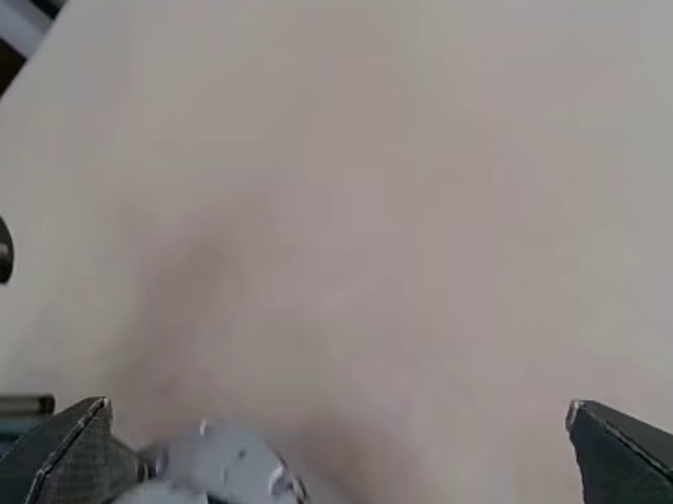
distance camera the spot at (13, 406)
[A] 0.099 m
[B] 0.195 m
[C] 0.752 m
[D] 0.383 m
[B] 0.195 m
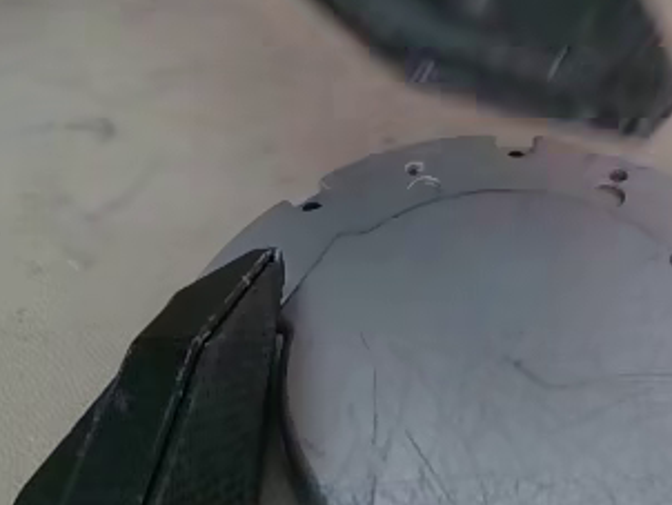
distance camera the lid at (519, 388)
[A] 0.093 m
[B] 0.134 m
[A] 0.093 m
